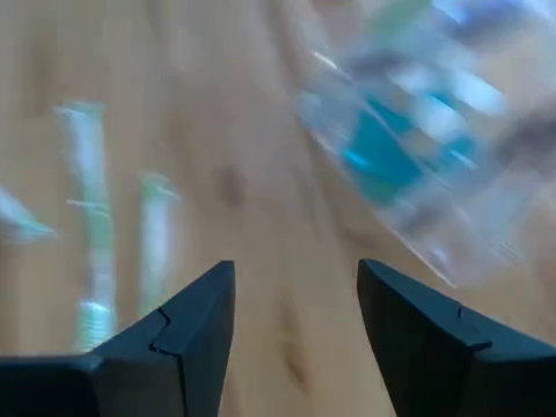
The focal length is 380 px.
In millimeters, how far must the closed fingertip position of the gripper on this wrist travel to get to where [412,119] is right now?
128

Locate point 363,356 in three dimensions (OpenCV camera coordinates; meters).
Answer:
(0.053, 0.093, 0.237)

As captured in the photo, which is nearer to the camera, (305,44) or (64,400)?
(64,400)

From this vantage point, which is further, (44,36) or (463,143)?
(44,36)

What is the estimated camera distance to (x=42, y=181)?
0.860ft

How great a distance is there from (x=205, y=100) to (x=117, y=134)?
7.3cm

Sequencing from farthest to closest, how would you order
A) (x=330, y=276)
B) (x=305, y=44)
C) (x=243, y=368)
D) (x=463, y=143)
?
(x=305, y=44)
(x=330, y=276)
(x=243, y=368)
(x=463, y=143)

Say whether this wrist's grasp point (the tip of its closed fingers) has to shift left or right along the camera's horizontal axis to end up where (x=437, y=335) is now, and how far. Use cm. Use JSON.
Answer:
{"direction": "right", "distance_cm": 2.1}

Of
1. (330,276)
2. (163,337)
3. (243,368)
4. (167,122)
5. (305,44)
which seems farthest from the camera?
(305,44)

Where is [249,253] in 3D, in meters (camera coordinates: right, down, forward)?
(-0.019, 0.030, 0.255)

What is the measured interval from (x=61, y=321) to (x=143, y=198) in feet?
0.309

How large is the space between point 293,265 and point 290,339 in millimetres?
48

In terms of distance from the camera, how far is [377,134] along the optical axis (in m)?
0.223

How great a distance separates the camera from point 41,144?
0.272 meters

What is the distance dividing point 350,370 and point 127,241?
168 millimetres

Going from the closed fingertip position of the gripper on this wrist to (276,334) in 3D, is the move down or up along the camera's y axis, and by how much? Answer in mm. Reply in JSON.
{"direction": "down", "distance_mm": 62}

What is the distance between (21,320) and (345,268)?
0.212m

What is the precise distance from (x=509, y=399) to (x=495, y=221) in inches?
10.19

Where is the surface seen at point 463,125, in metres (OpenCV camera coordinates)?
(0.098, -0.044, 0.199)

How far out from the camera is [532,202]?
0.931 feet

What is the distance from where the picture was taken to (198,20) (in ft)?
1.063

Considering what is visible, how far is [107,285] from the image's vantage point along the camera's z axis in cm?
24.0

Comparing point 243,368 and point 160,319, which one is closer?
point 160,319

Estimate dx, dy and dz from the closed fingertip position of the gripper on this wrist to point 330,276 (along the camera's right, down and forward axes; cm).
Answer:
(2.8, 2.7, 14.4)

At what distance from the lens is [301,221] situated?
266 millimetres

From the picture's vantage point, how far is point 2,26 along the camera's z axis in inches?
12.13

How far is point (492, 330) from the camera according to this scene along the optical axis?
0.213 ft
